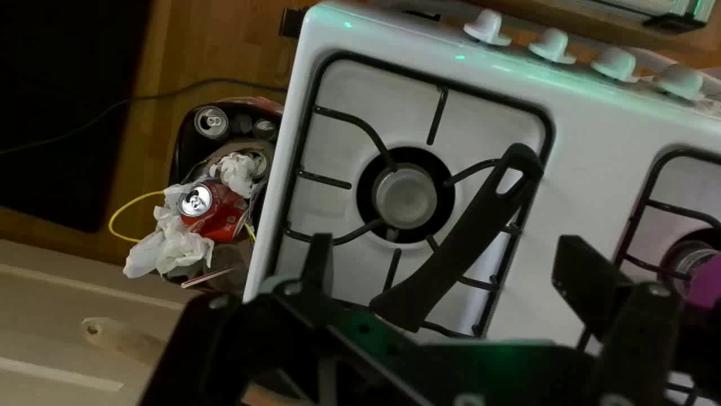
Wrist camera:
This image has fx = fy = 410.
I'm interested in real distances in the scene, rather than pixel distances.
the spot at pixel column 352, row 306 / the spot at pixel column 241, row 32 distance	1.078 m
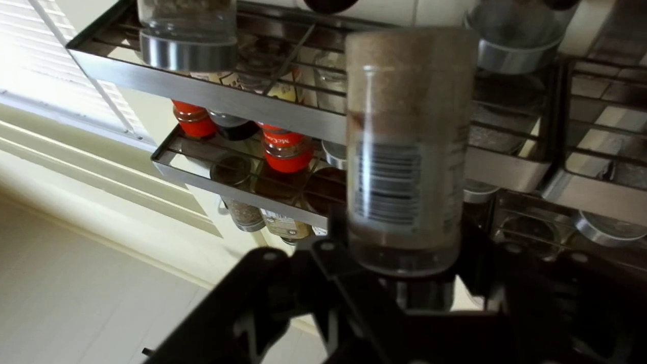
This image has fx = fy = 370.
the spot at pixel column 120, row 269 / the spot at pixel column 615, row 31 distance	1.641 m
